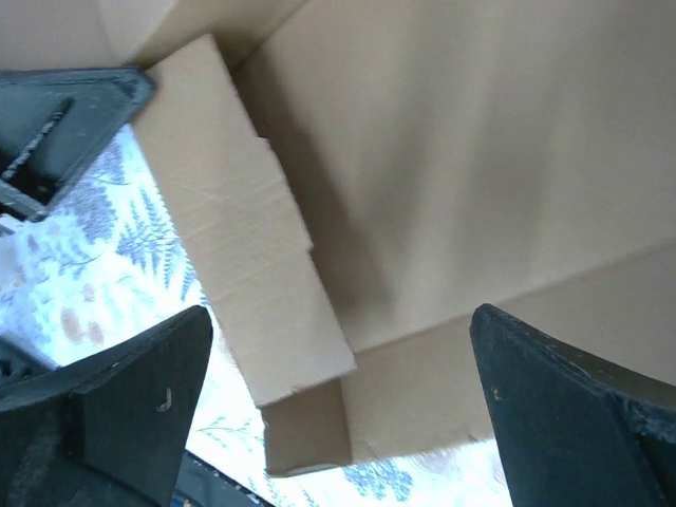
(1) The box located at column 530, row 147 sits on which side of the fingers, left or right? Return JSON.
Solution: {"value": "right"}
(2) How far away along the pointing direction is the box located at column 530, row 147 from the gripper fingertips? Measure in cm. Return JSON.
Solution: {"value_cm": 8}
